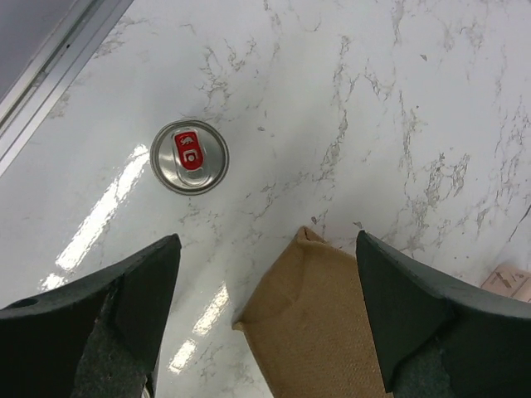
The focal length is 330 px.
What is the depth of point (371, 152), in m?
0.405
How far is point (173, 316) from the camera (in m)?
0.361
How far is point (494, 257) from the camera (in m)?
0.490
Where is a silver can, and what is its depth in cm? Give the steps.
Pixel: (188, 149)
Edge pixels: (150, 157), (228, 157)
Apparent span = 228 - 150 = 78 px
Real span: about 5.1 cm
Distance = focal length * real span / apparent span = 330 * 5.1 / 78 = 21.6 cm
